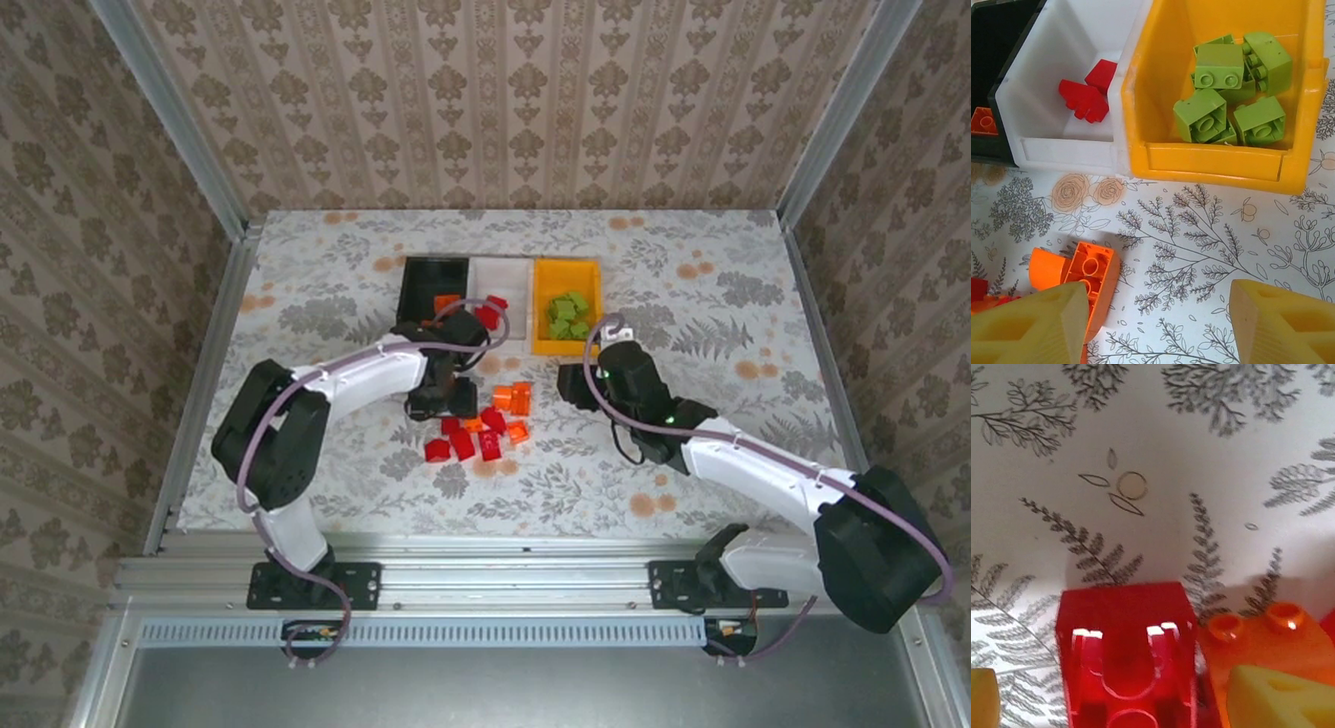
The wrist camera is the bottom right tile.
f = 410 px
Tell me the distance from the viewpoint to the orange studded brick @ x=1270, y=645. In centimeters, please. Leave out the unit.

10.7

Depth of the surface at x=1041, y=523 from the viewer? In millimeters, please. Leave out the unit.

104

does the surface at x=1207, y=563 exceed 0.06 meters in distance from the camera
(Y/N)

Y

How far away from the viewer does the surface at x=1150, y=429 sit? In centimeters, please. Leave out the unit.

10.0

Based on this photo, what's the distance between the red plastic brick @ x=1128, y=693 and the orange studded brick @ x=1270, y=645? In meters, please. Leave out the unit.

0.037

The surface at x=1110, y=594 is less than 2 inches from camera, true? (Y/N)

N

